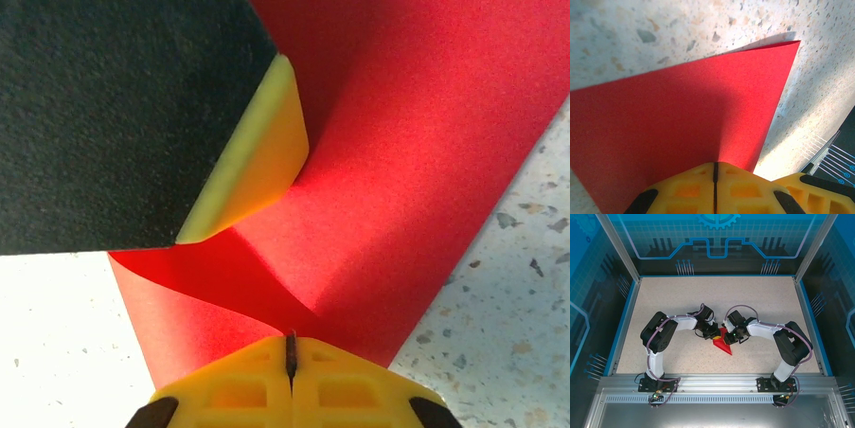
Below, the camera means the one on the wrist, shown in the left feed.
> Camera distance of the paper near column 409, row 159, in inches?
I'd say 3.3 in.
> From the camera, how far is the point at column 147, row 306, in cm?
Its depth is about 11.9 cm.
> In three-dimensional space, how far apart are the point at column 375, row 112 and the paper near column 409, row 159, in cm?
I get 1.3 cm.
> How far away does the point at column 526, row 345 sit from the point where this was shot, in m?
0.083 m from the camera.
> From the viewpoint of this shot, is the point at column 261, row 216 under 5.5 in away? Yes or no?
Yes
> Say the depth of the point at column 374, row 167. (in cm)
8.8 cm.
